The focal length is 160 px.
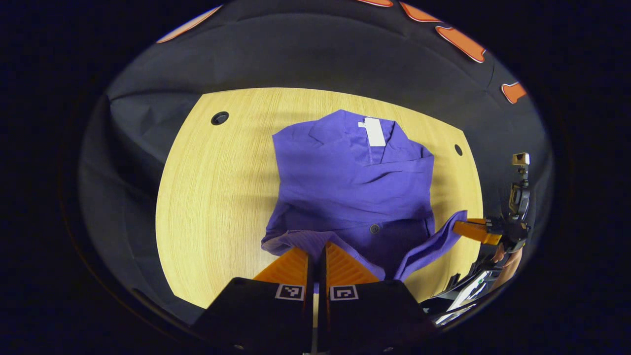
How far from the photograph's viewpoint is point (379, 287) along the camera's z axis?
0.062 m

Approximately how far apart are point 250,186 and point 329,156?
199 millimetres

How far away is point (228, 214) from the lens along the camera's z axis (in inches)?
12.26

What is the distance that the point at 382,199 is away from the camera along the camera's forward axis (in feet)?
1.116

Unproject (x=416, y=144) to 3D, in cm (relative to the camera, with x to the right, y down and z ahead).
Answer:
(31.5, -12.9, 40.6)

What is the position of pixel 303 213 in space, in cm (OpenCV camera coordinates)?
(-2.2, 7.5, 31.4)

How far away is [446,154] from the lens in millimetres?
436

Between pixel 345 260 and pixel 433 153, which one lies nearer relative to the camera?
pixel 345 260

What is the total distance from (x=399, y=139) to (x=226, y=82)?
579 mm

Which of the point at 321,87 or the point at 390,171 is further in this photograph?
the point at 321,87

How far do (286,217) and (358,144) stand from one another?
0.269 metres

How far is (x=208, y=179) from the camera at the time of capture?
33.2cm

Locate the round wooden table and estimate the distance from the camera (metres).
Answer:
(217,197), 0.320 metres

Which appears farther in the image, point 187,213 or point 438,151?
point 438,151

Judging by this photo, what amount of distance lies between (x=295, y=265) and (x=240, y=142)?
0.376m

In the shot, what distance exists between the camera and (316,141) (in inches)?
14.82

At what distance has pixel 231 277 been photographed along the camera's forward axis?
0.859ft

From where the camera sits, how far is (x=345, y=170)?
0.356m
